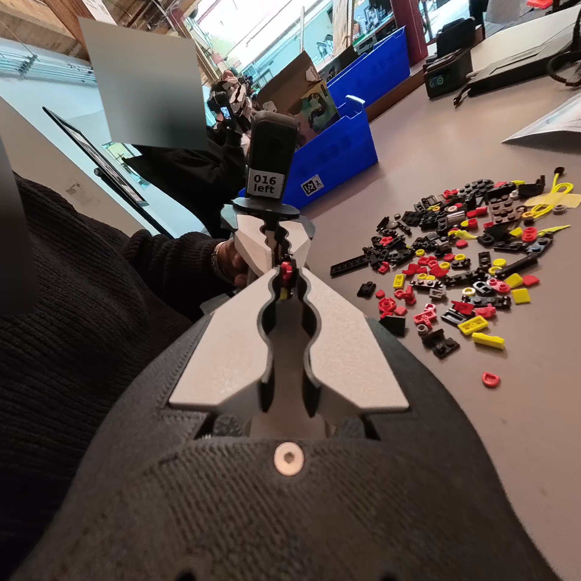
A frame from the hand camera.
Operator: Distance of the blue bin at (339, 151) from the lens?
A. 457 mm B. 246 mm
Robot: A. 457 mm
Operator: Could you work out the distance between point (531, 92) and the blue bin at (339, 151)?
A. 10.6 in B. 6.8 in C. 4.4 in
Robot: A. 10.6 in
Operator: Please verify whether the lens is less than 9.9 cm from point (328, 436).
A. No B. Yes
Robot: A. No
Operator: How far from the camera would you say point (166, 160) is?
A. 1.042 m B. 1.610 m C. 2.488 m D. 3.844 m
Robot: A. 1.042 m
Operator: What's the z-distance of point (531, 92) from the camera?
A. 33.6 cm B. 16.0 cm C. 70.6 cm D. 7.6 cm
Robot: A. 33.6 cm
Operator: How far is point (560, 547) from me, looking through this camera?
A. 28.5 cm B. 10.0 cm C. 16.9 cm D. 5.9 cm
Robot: B. 10.0 cm
